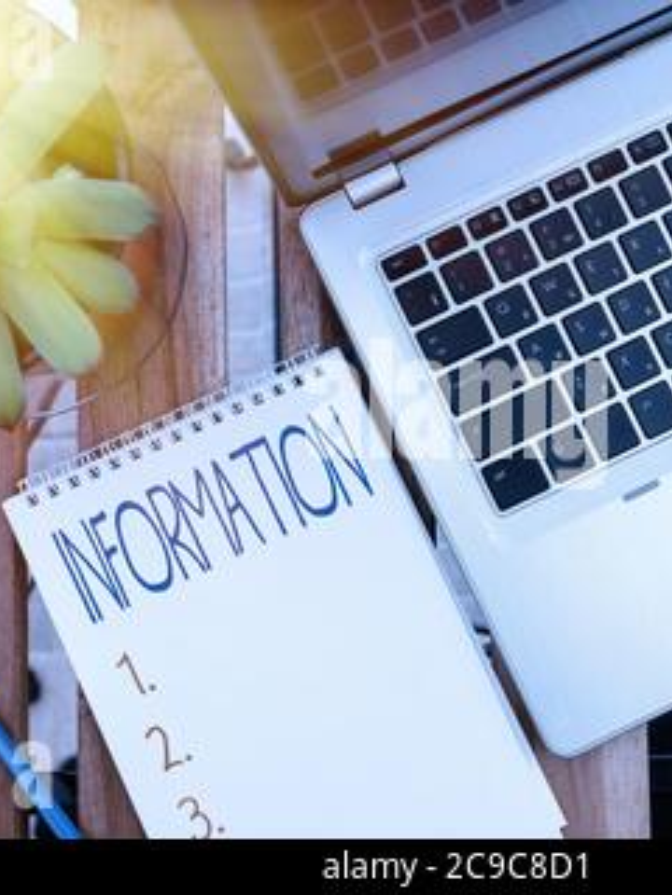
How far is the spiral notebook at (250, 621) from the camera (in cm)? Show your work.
Opposite edges: (301, 355), (522, 838)
True size ~ 24.2 cm
Size in the image = sqrt((522 - 301)**2 + (838 - 355)**2) = 531 px
Focal length ~ 1270 px
Distance = focal length * true size / size in the image = 1270 * 24.2 / 531 = 57.9 cm
